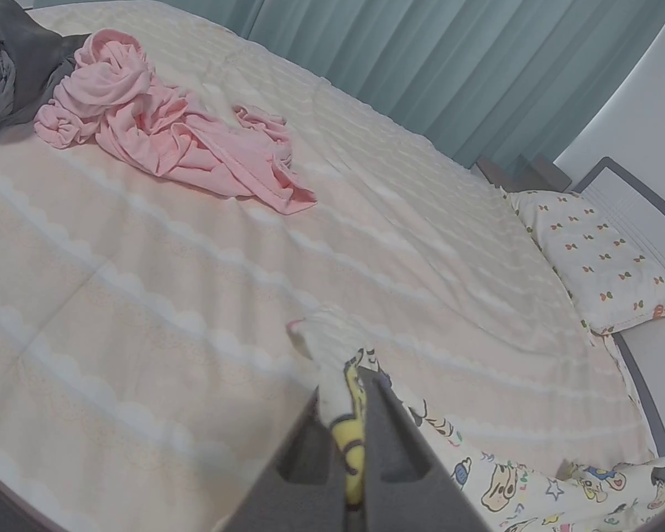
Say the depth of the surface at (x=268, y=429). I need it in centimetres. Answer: 18.3 centimetres
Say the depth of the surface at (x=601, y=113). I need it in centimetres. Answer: 95.7 centimetres
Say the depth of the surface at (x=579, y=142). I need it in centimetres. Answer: 106.7 centimetres
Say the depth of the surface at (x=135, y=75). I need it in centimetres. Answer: 22.0 centimetres
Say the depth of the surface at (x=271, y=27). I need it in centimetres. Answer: 97.1 centimetres
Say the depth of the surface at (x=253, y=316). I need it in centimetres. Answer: 23.4 centimetres
